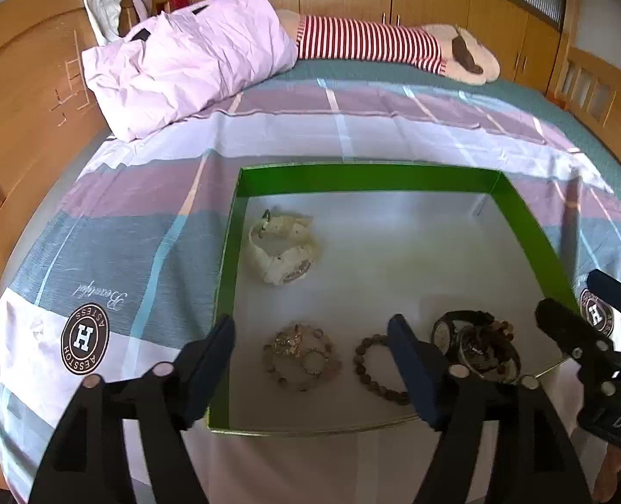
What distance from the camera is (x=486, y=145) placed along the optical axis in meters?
0.401

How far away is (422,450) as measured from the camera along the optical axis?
0.147 m

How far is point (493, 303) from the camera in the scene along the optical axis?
8.55 inches

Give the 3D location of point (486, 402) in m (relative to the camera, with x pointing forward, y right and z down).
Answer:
(0.056, 0.052, 0.044)

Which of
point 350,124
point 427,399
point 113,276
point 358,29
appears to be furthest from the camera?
point 358,29

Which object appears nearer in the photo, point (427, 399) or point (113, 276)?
point (427, 399)

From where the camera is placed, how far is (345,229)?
0.274 meters

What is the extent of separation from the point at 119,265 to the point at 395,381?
11.97 inches

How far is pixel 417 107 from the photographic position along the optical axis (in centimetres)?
48.4

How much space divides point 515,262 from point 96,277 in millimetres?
470

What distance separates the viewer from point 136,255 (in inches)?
10.12

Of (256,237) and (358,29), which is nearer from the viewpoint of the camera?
(256,237)

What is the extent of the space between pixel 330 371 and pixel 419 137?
396 millimetres

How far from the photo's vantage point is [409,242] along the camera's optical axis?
0.863 ft

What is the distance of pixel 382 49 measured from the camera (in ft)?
2.317

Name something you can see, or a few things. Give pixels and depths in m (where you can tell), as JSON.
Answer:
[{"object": "pale bracelet", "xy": [302, 357]}, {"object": "white watch", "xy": [282, 251], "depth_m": 0.214}, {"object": "shallow tray", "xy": [371, 177], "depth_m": 0.239}, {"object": "brown bead bracelet", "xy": [375, 370]}]

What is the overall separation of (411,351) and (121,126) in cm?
58.1

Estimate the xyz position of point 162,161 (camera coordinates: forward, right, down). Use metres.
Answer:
(0.367, -0.241, -0.147)
